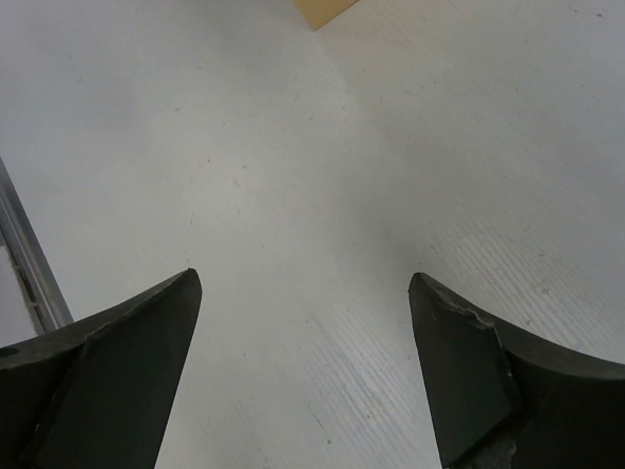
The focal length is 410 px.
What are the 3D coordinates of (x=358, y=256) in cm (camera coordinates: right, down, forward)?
(3.4, 1.6, 30.5)

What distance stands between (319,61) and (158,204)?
190 millimetres

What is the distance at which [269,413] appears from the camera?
0.309m

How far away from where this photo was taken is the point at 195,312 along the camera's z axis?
0.146m

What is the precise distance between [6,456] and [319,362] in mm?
252

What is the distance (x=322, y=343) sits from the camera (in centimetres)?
30.4

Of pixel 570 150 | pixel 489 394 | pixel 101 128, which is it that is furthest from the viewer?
pixel 101 128

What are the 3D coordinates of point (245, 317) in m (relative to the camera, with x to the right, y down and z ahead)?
(-0.053, 0.066, 0.330)

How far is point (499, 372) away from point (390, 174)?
0.792 ft

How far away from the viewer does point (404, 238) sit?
0.966ft

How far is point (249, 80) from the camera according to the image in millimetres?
366

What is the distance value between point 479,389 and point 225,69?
1.193 feet

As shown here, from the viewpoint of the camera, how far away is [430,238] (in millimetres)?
288

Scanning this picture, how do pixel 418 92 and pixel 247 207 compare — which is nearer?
pixel 418 92

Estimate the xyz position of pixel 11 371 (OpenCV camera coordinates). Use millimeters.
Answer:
(-44, 20, 61)

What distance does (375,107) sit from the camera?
12.56 inches

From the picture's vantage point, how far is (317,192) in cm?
32.5

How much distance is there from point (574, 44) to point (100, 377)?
1.088ft

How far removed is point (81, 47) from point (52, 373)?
0.496 meters

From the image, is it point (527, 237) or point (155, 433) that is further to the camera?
point (527, 237)

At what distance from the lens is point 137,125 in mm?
406

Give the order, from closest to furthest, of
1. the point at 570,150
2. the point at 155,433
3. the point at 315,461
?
the point at 155,433 → the point at 570,150 → the point at 315,461

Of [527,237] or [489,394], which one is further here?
[527,237]
